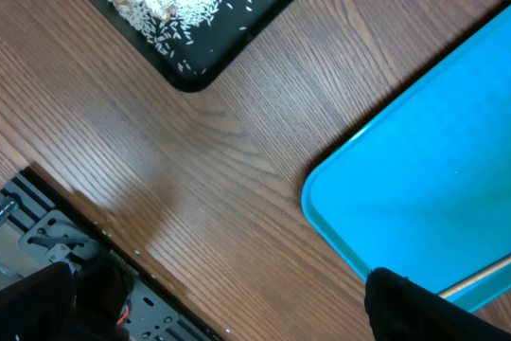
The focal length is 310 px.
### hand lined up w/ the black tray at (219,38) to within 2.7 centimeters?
No.

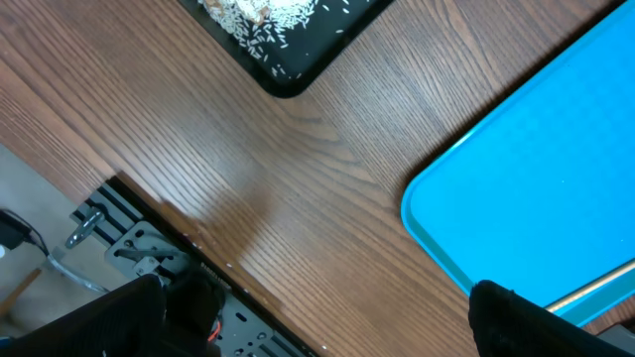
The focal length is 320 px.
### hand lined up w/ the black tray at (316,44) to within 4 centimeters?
No.

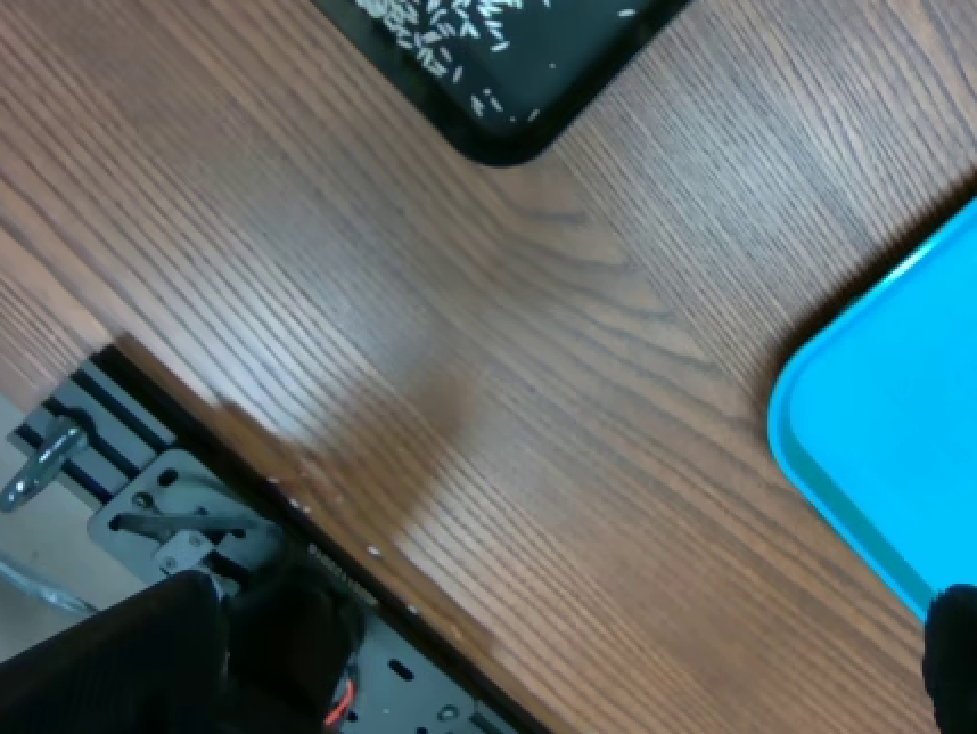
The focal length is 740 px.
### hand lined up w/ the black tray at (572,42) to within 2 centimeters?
No.

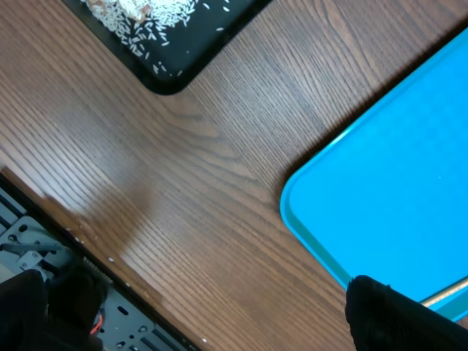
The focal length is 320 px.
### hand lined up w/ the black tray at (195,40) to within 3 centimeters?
No.

